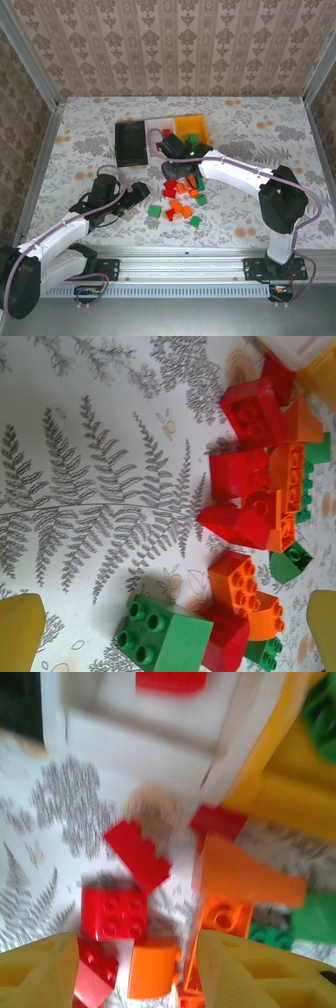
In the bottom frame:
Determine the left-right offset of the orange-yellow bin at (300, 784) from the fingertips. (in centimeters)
Right 9.7 cm.
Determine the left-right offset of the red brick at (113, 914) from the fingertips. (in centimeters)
Left 1.4 cm.
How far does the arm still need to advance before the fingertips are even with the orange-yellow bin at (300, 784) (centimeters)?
~8.8 cm.
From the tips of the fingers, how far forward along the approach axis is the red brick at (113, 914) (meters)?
~0.072 m.
